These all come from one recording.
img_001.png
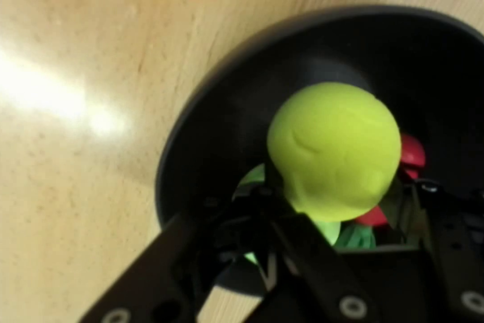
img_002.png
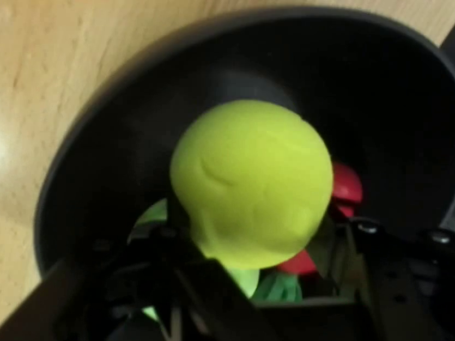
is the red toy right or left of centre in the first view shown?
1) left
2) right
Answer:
2)
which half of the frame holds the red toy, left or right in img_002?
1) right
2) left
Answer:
1)
